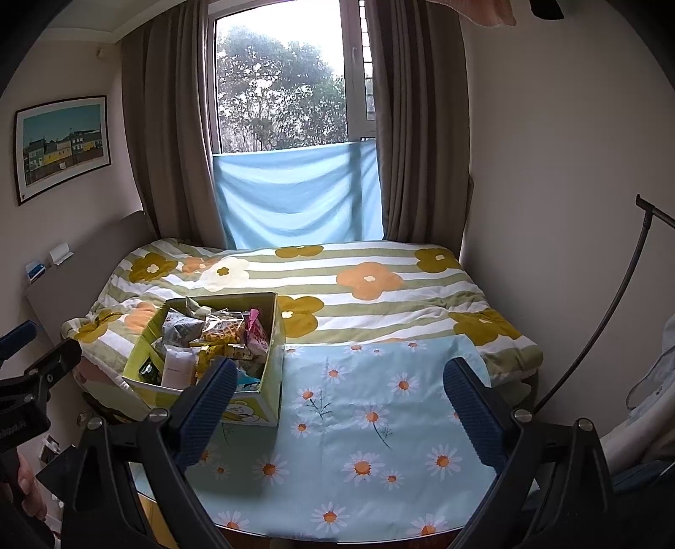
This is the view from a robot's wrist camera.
quick q: the flowered striped quilt located at (380,287) under 560 millimeters from the cam? True or false?
=> False.
Out of the point at (302,142) and the cloth located at (380,422), which is closer in?
=> The cloth located at (380,422).
Quick one: how much further out is the point at (455,255) than the point at (417,447)?
=> 1107 millimeters.
Give the depth of the point at (344,125) relative to the camera.
=> 1453 millimeters.
If I'm looking through this camera, how far away is the point at (544,186)?
=> 666 millimeters.
please estimate depth for the point at (472,125)
=> 1098 millimeters.
What's the distance from my viewpoint to the point at (149,128)?
=> 1172 millimeters.
Calculate the distance from the cloth located at (380,422) to the point at (149,128).
=> 2085 millimeters.
